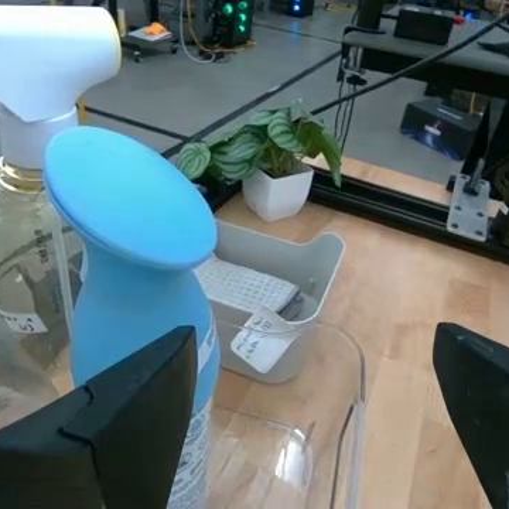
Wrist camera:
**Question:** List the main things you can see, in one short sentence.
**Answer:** I can see a blue bottle, a clear bottle with a white top, a grey bin, a clear plastic container, a leafy plant in a white pot and two dark gripper fingers.

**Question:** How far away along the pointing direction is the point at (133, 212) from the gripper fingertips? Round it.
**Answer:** 4 cm

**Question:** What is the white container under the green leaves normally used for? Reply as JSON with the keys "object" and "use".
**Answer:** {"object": "plant pot", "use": "holding a plant"}

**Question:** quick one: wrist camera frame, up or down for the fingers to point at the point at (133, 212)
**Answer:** up

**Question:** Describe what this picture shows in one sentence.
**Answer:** A gripper's dark fingers reach over a wooden tabletop holding a blue bottle, a clear bottle with a white top, clear and grey plastic bins and a potted plant, with a workspace floor and equipment behind.

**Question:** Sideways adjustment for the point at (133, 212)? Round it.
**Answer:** left: 5 cm

